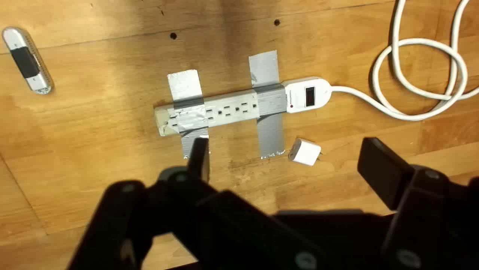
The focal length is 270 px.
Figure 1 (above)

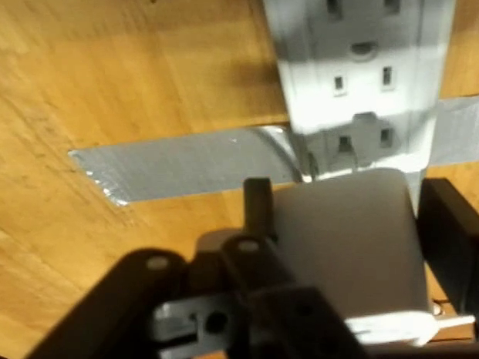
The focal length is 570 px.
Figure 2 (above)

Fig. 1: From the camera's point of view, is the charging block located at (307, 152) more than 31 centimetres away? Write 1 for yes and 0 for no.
1
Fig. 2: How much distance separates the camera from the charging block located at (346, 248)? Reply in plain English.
From where the picture was taken, the charging block located at (346, 248) is about 15.6 centimetres away.
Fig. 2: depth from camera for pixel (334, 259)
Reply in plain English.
The estimated depth of pixel (334, 259) from the camera is 15.5 centimetres.
